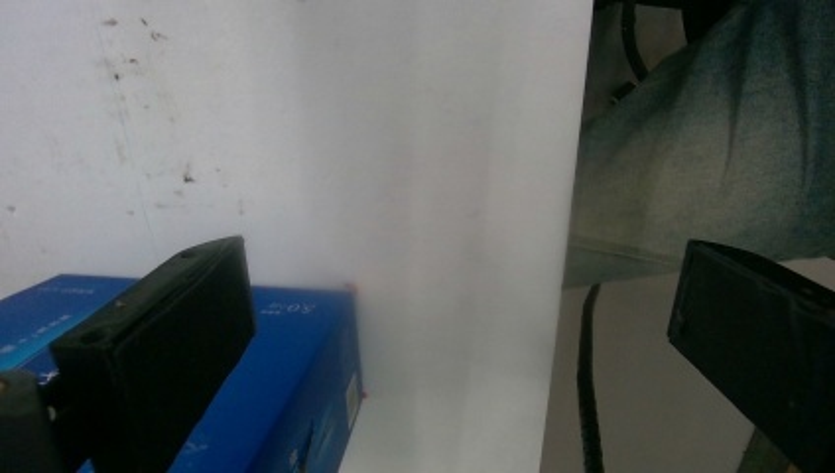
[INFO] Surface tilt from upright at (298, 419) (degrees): 0°
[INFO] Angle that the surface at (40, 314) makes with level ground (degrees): 89°
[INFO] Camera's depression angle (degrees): 68°
